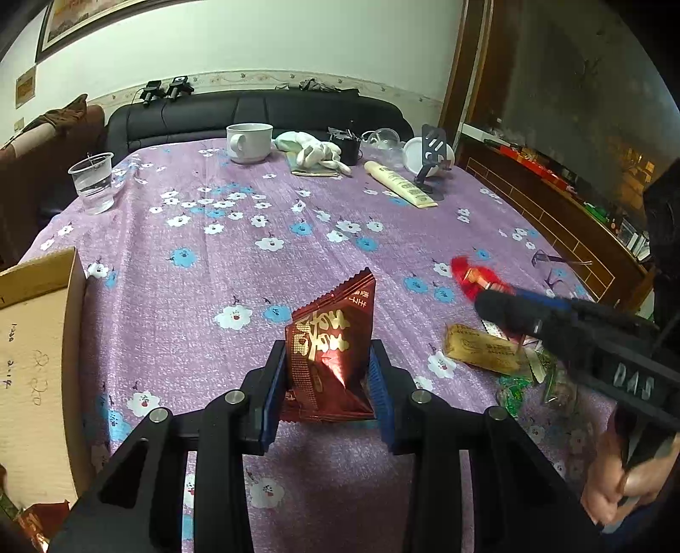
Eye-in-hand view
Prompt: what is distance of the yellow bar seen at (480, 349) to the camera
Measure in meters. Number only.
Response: 0.175

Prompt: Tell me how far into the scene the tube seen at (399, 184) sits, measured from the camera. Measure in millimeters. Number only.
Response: 393

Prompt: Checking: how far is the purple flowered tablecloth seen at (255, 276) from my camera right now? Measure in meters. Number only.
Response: 0.215

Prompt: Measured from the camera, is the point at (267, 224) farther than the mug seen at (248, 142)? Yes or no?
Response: no

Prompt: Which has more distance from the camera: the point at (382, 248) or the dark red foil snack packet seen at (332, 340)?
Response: point at (382, 248)

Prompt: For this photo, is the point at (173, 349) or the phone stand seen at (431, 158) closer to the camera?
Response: point at (173, 349)

